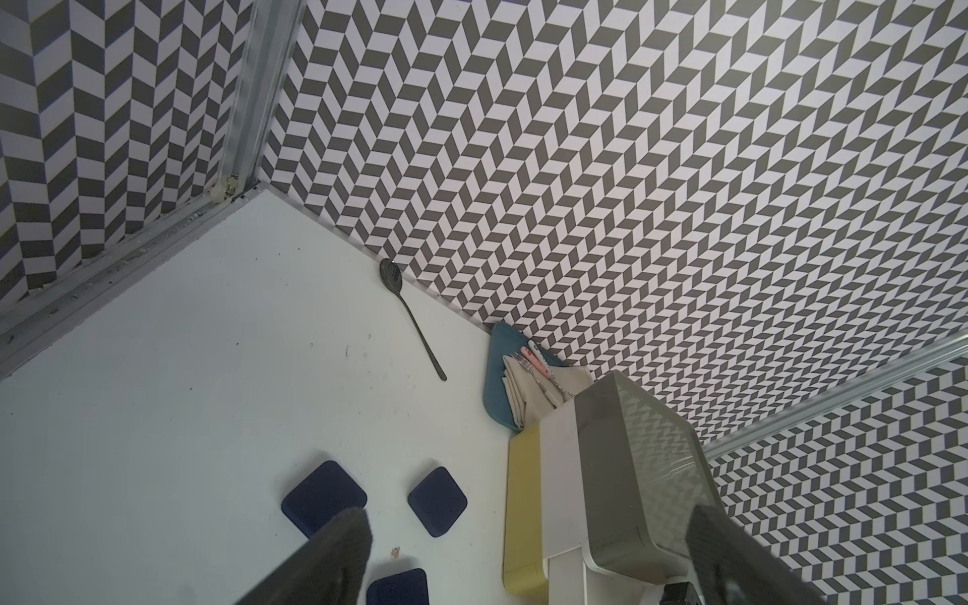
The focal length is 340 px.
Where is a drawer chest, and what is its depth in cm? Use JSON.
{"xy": [623, 472], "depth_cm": 35.8}
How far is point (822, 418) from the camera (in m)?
0.821
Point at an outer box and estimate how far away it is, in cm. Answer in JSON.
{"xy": [323, 497], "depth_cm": 32.6}
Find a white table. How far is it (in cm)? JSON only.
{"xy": [183, 392], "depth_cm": 31.6}
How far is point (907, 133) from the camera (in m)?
0.456
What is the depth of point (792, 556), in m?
0.752
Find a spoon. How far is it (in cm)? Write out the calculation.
Pixel: (411, 313)
Opposite edges: (383, 259), (444, 381)
Apparent size = √((444 − 383)² + (381 − 259)²) = 136 px
Actual size ≈ 20.0 cm
Distance = focal length × actual size / apparent size = 340 × 20.0 / 136 = 50.0 cm
